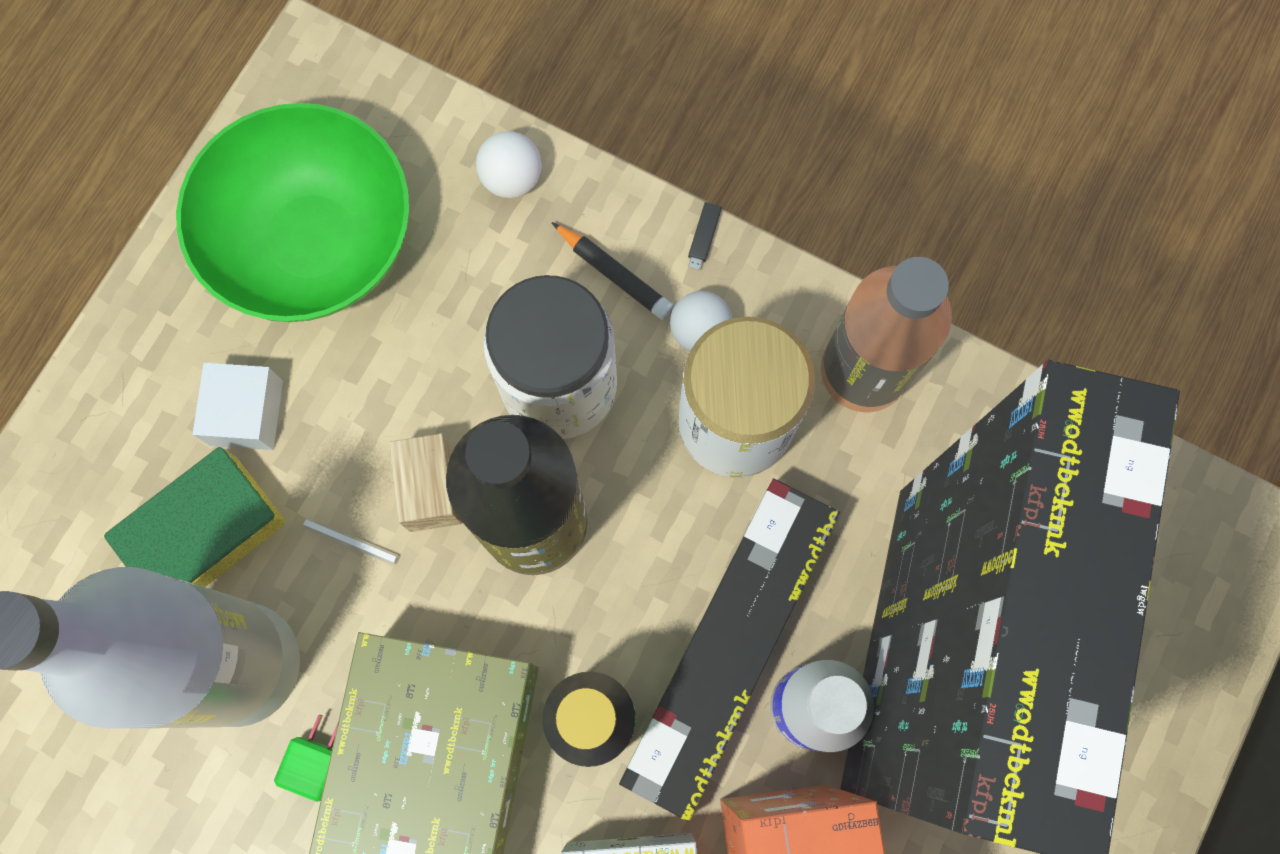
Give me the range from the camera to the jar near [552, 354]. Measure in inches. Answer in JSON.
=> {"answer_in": 28.1}
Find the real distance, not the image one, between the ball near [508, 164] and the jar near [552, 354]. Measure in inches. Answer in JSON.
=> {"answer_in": 6.7}
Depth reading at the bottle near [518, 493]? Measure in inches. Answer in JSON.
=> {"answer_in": 24.6}
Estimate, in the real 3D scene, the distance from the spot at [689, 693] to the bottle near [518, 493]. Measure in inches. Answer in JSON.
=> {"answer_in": 7.7}
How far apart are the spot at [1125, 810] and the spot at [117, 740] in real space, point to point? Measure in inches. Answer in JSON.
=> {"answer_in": 24.1}
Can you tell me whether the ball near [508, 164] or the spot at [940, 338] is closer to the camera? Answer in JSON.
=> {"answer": "spot at [940, 338]"}
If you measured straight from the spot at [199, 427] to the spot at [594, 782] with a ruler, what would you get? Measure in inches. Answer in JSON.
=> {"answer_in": 12.8}
